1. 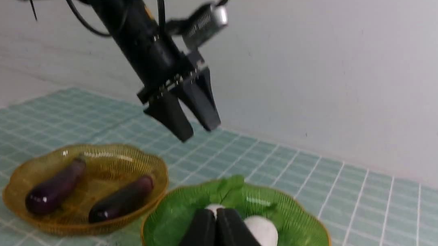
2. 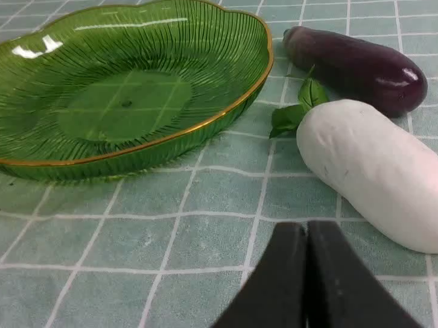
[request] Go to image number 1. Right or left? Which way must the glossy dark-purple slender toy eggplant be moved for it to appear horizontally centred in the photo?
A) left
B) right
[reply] B
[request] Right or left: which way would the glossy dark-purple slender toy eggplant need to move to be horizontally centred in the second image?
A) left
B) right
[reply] A
